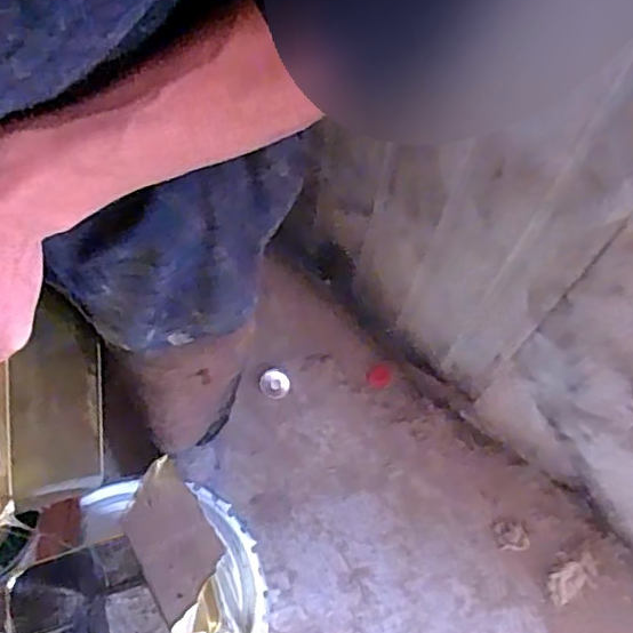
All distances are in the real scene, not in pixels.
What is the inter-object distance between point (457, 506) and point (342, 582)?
0.235m

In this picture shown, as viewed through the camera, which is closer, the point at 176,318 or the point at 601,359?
the point at 176,318

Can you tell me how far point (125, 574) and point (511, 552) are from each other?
661 mm

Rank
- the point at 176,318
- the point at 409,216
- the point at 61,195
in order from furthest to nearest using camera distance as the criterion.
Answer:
the point at 409,216 > the point at 176,318 > the point at 61,195

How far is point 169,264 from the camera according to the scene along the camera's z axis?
0.457m

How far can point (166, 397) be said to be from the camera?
69.0 cm

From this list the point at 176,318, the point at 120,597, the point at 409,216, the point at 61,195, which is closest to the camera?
the point at 61,195

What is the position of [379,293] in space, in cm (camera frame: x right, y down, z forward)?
(10.1, -3.5, 115.5)

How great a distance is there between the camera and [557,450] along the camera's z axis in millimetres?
1070

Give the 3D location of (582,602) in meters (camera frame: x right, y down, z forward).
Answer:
(0.423, 0.459, 1.110)

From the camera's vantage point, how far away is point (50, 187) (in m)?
0.320

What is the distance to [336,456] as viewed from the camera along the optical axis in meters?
1.230

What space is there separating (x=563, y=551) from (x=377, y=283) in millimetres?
532

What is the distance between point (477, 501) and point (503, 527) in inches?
2.34

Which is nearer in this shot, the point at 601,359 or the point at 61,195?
the point at 61,195

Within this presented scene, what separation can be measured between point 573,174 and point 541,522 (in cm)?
67.3

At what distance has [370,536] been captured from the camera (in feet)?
3.836

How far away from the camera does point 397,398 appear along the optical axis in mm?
1240

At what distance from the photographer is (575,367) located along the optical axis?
0.894 m

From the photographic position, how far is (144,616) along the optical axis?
2.504 ft

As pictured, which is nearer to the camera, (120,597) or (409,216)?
(120,597)

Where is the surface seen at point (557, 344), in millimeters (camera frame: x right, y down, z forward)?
(301, 38, 905)

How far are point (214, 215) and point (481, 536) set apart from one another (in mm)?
902
